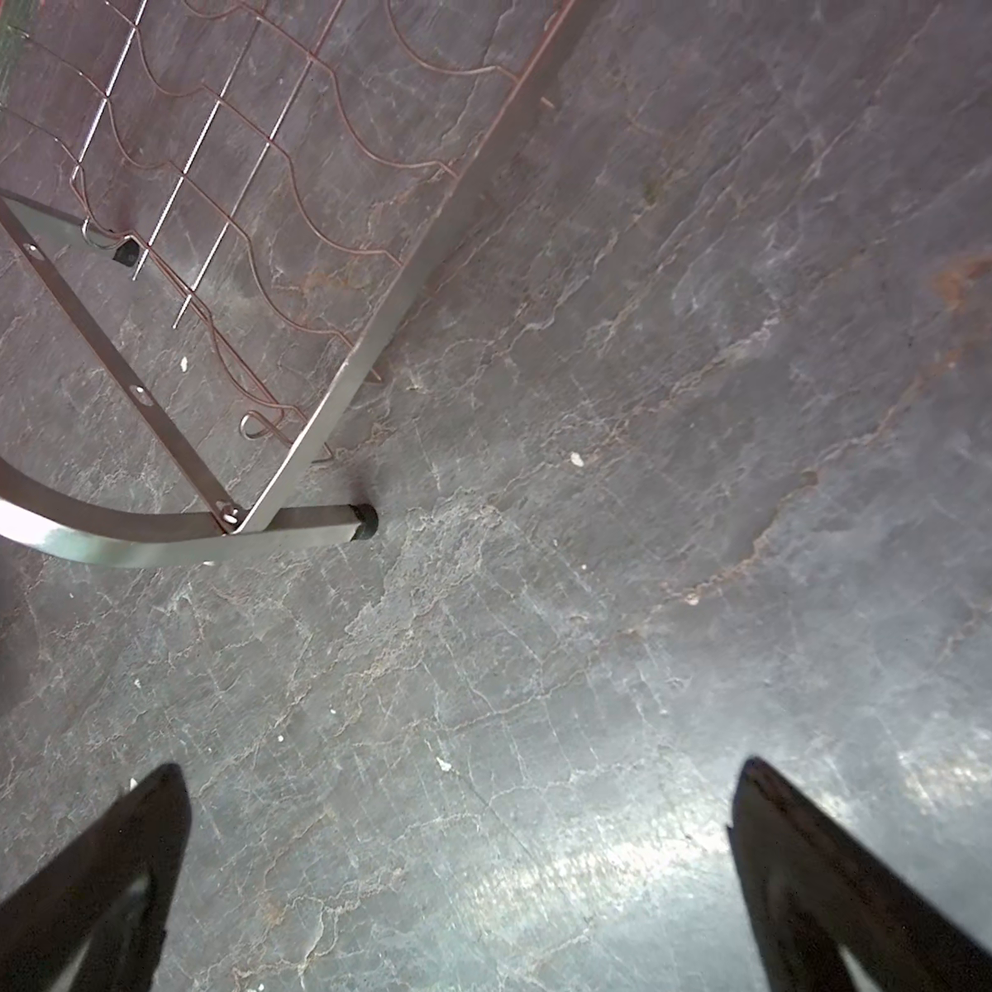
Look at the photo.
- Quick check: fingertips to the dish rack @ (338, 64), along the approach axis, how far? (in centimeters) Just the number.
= 27.0
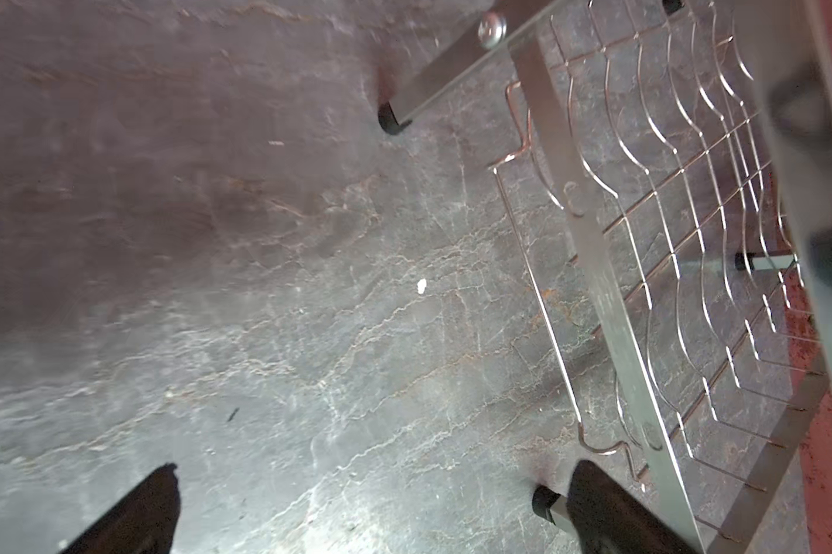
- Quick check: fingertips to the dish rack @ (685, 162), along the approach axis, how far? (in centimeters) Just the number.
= 27.6
